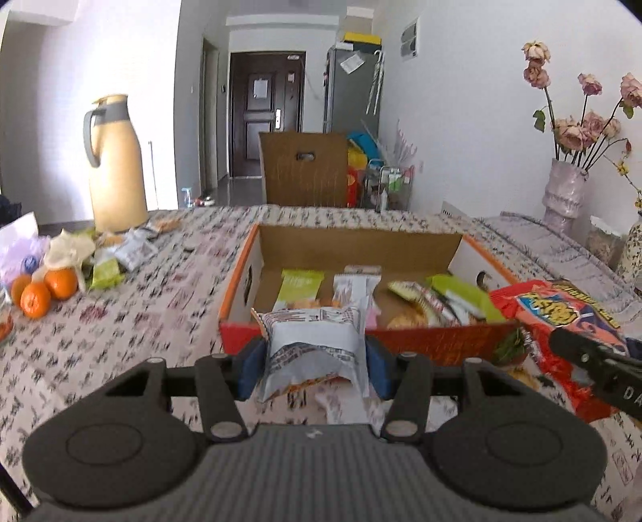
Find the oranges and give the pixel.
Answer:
(44, 289)

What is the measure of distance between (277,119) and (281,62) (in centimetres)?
94.9

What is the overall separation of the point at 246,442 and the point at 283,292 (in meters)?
0.29

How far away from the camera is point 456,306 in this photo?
32.9 cm

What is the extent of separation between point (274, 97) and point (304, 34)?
1.16m

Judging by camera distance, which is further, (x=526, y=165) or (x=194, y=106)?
(x=194, y=106)

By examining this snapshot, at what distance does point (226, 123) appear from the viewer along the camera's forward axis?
156.93 inches

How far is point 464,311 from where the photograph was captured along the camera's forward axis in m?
0.32

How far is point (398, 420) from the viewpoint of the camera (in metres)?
0.06

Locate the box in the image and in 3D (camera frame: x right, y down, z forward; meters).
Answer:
[462, 249], at (0.228, -0.030, 0.428)

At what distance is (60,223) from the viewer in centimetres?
249.1

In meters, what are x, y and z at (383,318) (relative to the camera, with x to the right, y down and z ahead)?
(0.081, 0.060, 0.348)

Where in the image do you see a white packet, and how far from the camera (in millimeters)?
(315, 341), 139 millimeters

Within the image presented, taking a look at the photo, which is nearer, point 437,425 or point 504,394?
point 504,394

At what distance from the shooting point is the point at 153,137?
2262 millimetres

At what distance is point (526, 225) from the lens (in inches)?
27.53

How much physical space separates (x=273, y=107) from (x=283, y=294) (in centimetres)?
458.9

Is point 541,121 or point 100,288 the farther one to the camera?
point 541,121

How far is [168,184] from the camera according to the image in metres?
2.49

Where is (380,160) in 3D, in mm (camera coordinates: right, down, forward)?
(552, -909, 2383)
